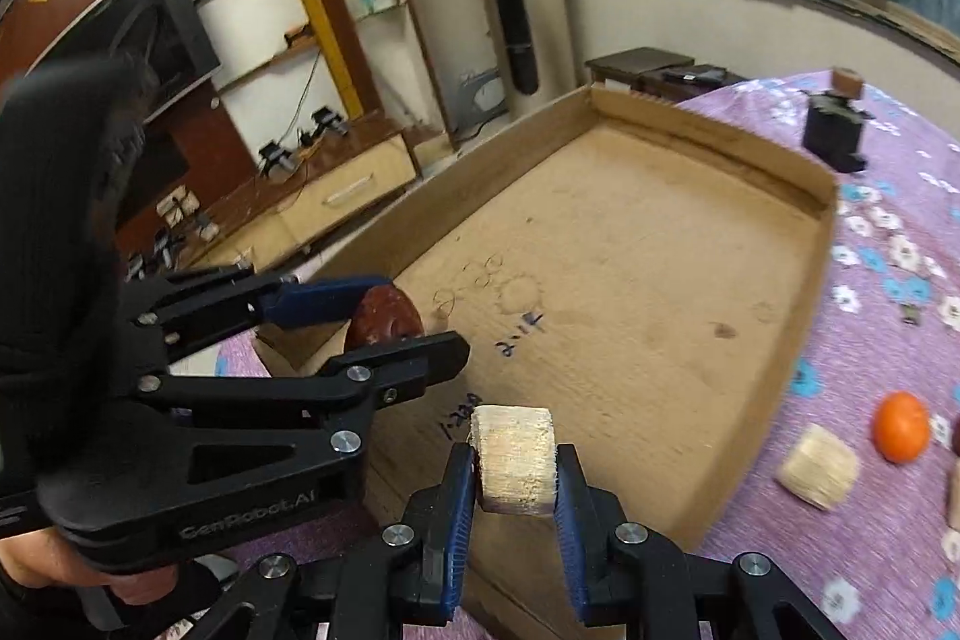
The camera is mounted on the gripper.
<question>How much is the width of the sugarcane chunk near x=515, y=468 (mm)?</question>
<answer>~21 millimeters</answer>
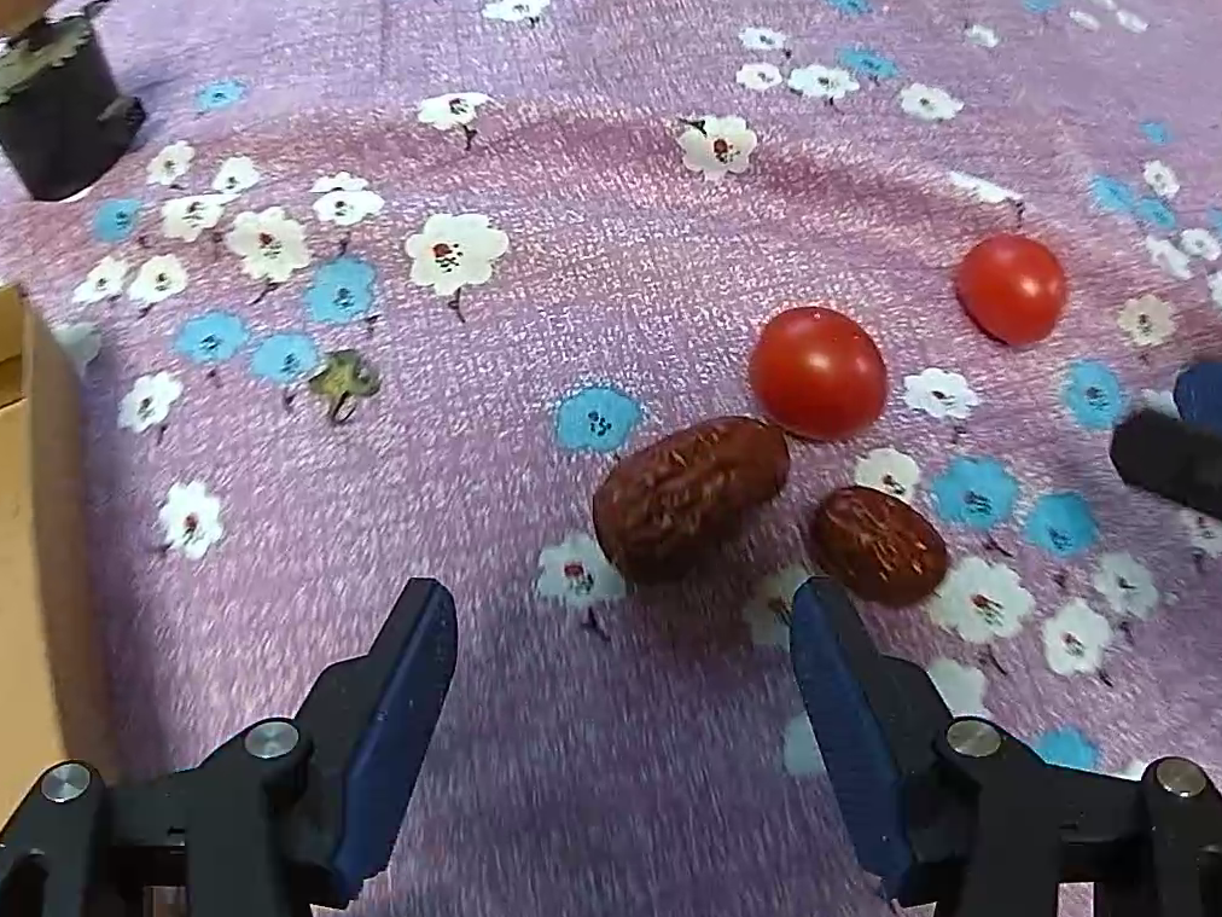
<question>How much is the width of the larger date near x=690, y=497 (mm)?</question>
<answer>~25 millimeters</answer>
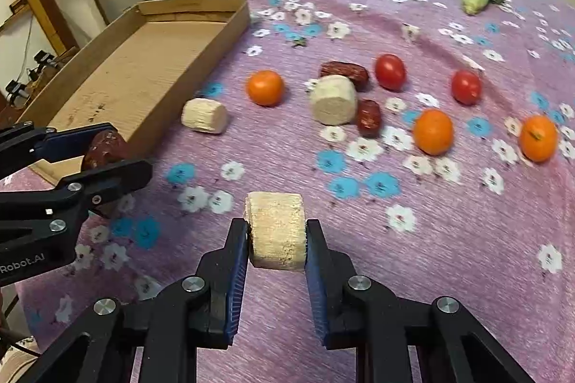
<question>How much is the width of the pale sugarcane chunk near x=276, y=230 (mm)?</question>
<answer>~20 millimeters</answer>
